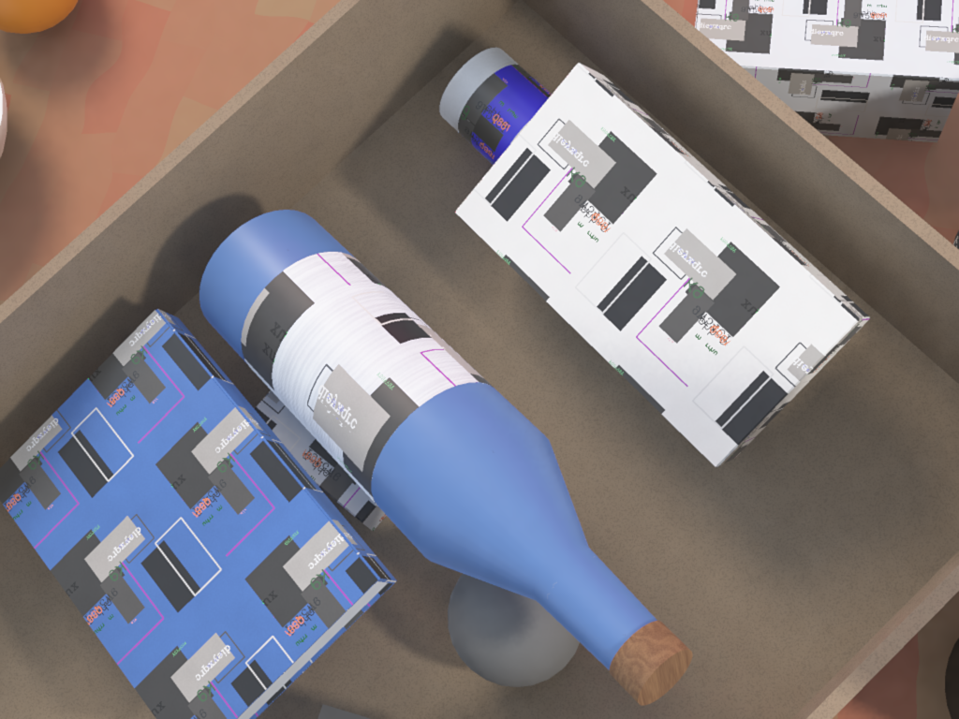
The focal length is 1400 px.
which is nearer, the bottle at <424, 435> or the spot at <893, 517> The bottle at <424, 435>
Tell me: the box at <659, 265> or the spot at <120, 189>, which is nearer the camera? The box at <659, 265>
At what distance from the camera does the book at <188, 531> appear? ~67.4 cm
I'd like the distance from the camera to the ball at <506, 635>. ~65.1 cm
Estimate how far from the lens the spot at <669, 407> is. ~67.1 cm
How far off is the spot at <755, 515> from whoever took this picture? ~71.5 cm
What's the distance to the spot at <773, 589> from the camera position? ~70.3 cm
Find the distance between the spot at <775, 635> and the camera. ~69.7 cm
